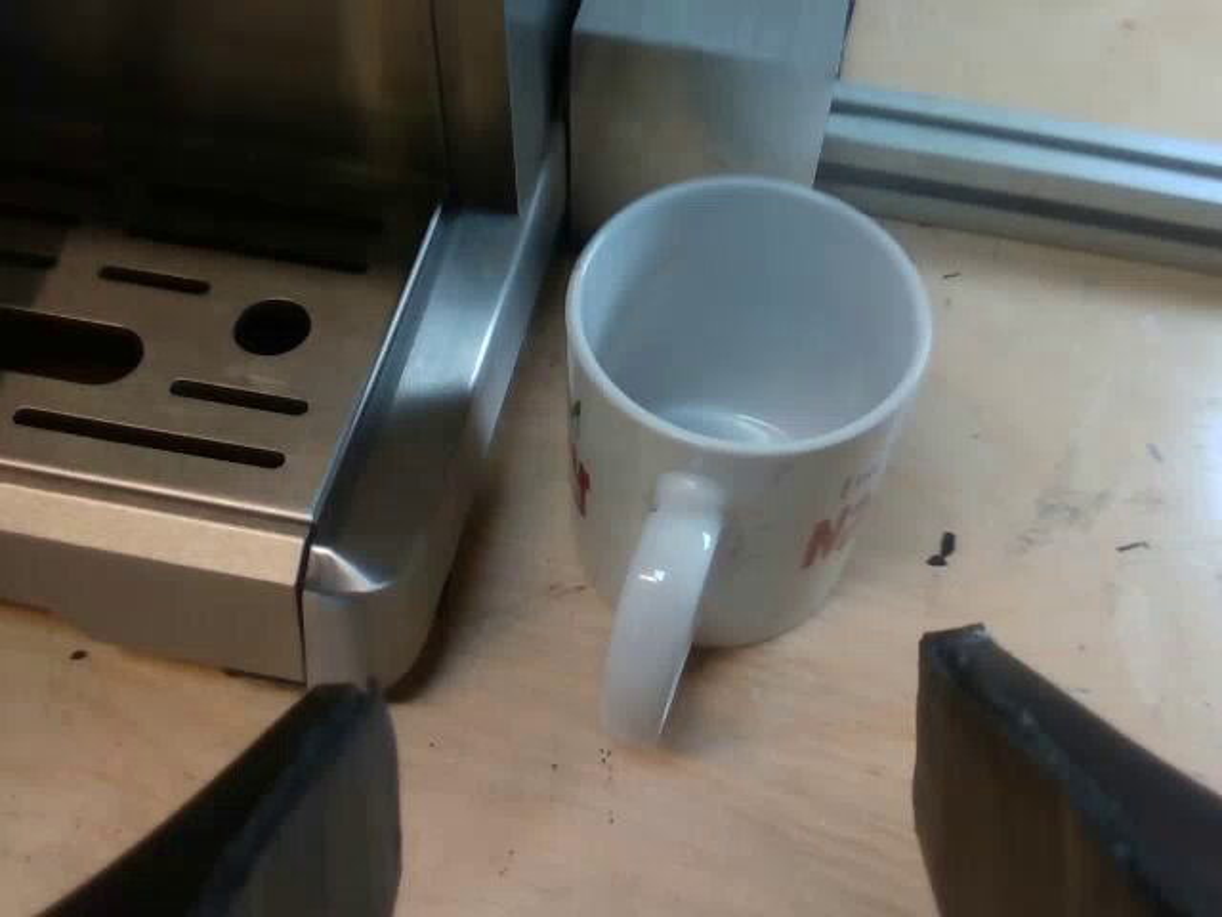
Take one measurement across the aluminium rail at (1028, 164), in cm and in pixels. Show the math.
Real span: about 4.0 cm
Endpoints: (1017, 237), (1037, 116)
Span in pixels = sqrt((1037 - 1017)^2 + (237 - 116)^2) = 123 px
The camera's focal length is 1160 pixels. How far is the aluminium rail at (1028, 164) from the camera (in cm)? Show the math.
Distance = focal length * real span / span in pixels = 1160 * 4.0 / 123 = 37.7 cm
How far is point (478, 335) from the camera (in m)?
0.309
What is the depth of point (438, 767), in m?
0.300
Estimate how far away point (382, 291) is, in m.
0.308
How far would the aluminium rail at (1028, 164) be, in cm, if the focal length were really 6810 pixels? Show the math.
Distance = focal length * real span / span in pixels = 6810 * 4.0 / 123 = 221.5 cm
